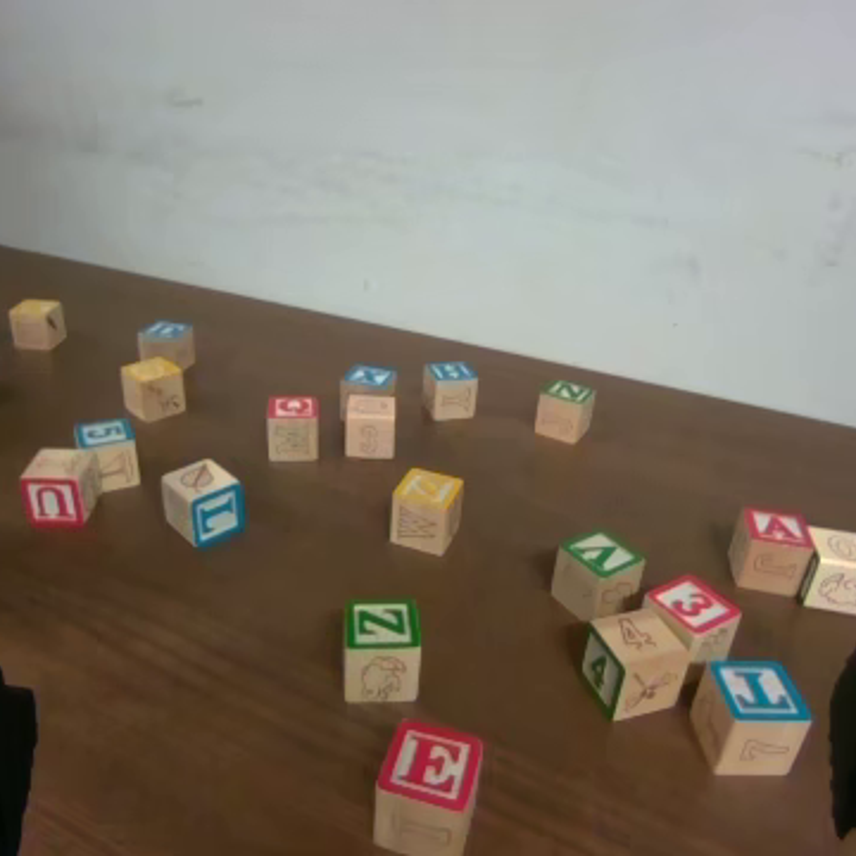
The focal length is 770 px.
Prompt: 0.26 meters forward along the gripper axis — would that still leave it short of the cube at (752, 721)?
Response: No.

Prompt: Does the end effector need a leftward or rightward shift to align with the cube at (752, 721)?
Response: right

